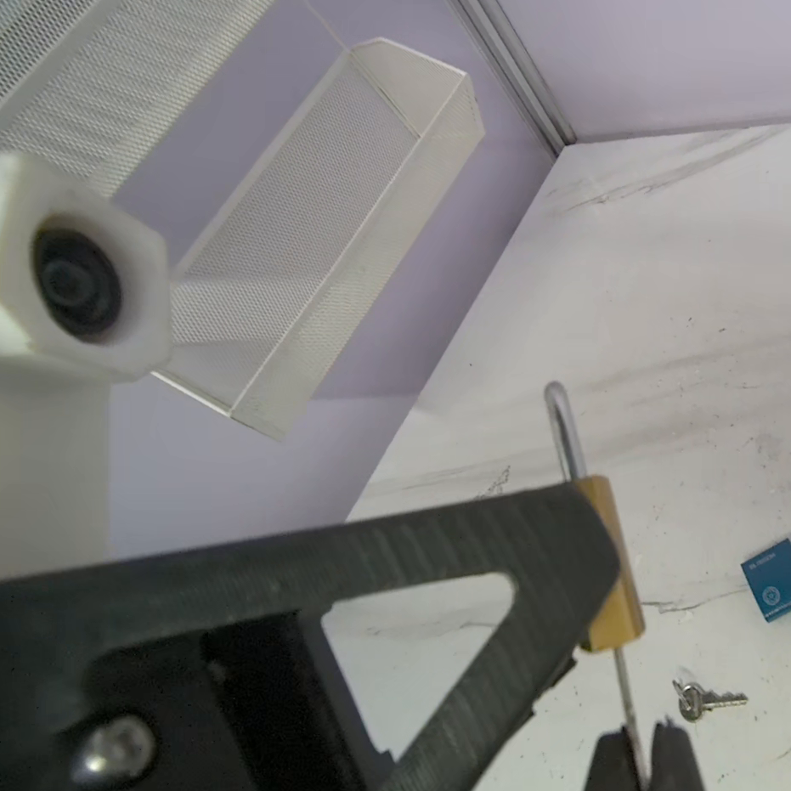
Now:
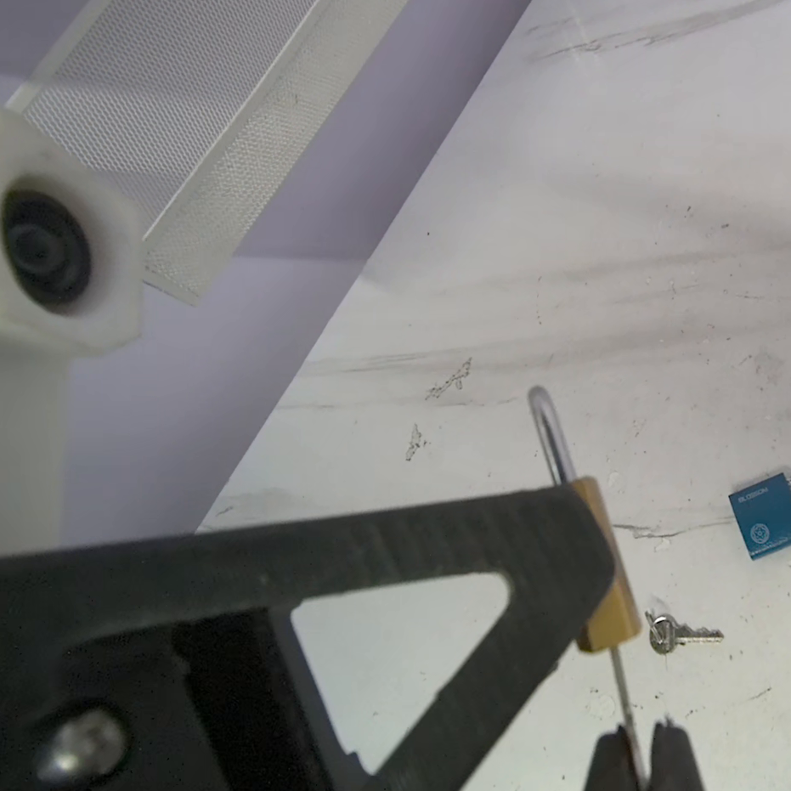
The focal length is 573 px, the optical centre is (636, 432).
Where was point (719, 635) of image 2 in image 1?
[743, 698]
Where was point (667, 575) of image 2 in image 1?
[692, 645]
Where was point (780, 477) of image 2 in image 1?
[786, 543]
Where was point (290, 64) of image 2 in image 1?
[360, 245]
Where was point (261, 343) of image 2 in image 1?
[330, 472]
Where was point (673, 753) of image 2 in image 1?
on the gripper
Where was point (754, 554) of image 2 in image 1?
[769, 616]
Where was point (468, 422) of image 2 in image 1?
hidden
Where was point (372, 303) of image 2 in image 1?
[424, 428]
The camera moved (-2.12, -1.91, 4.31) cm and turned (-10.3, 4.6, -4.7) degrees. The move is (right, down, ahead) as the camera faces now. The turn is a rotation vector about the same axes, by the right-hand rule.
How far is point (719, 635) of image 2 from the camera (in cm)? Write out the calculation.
Match in image 1: (743, 698)
Lens distortion: small, but non-square pixels can throw off triangulation
Estimated depth: about 32.2 cm
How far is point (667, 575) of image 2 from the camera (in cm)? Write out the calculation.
Match in image 1: (692, 645)
Lens distortion: small, but non-square pixels can throw off triangulation
Estimated depth: about 34.4 cm
